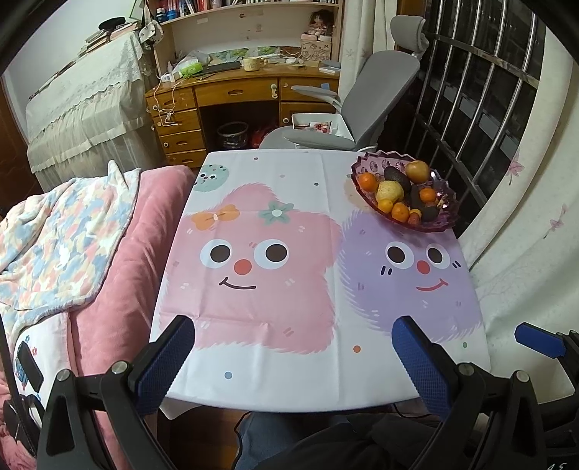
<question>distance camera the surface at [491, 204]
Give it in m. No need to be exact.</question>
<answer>0.35m</answer>
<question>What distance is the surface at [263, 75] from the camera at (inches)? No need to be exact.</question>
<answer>43in</answer>
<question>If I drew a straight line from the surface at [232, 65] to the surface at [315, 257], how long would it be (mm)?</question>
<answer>1479mm</answer>
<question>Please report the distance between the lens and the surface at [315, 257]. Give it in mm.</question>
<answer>454mm</answer>
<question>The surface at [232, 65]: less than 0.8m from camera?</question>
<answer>No</answer>
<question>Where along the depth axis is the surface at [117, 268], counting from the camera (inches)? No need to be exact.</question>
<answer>23in</answer>
